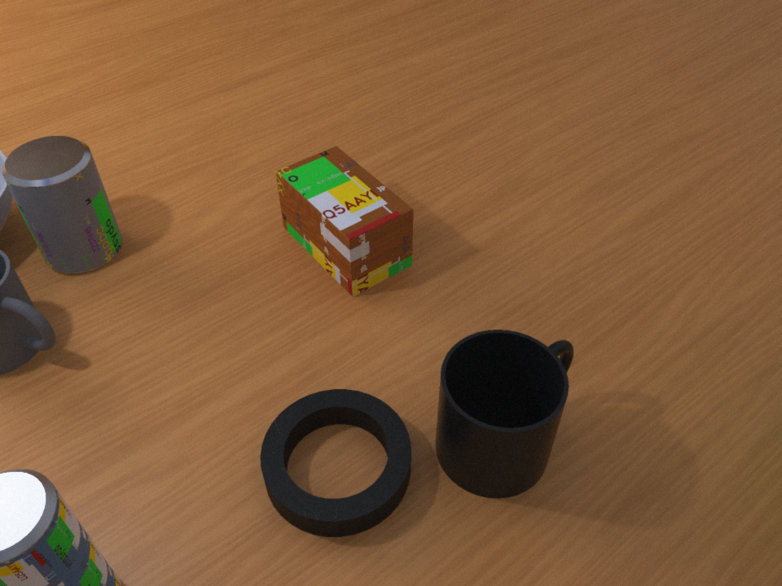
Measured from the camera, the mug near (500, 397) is 56.1 cm away.
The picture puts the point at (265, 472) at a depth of 50.0 cm.
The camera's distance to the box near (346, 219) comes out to 61.8 cm.
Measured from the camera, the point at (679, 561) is 47.9 cm away.
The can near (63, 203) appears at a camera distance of 61.3 cm.
